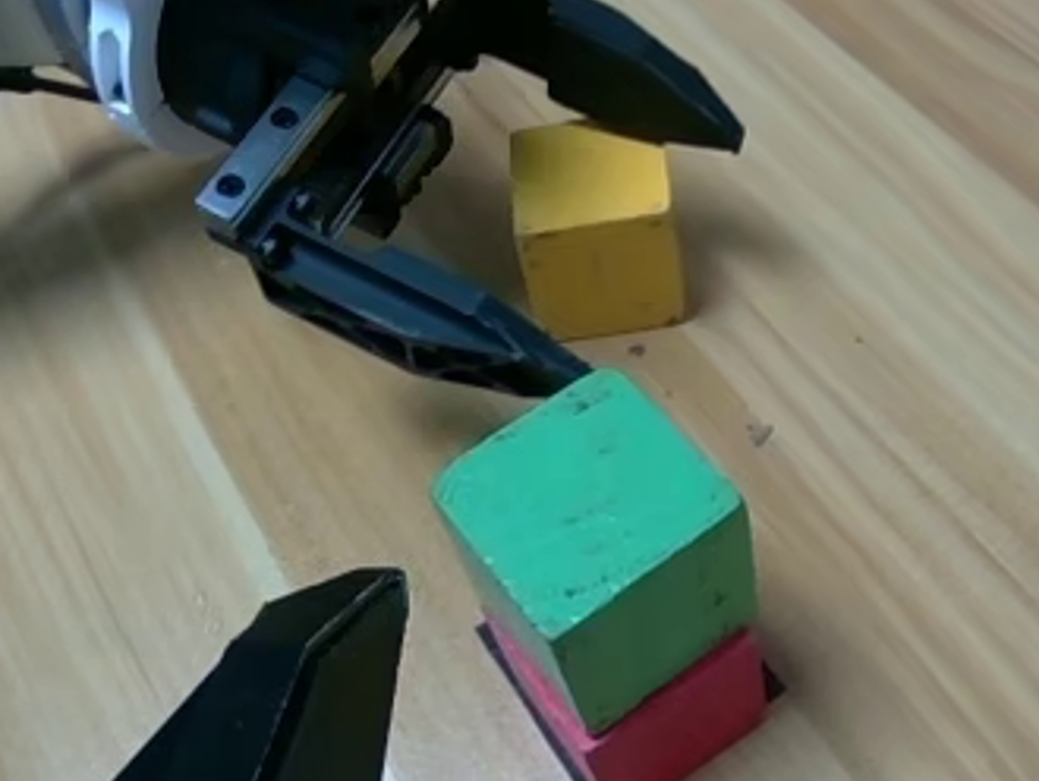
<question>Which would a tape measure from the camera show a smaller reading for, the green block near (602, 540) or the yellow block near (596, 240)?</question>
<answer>The green block.</answer>
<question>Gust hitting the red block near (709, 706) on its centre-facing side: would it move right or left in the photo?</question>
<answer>Right.</answer>
